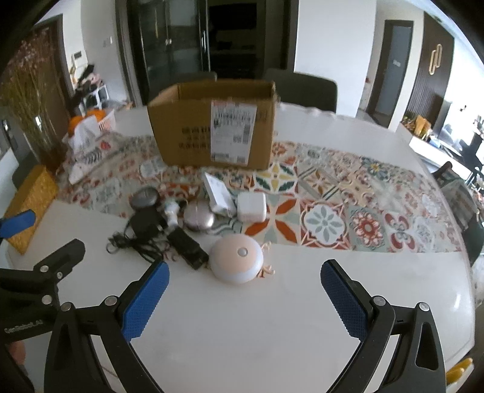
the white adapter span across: 4.6cm
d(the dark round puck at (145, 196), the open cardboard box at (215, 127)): 17.6cm
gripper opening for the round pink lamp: 6.9cm
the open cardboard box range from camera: 31.0cm
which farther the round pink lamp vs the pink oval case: the pink oval case
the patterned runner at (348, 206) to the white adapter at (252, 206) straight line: 19.4cm
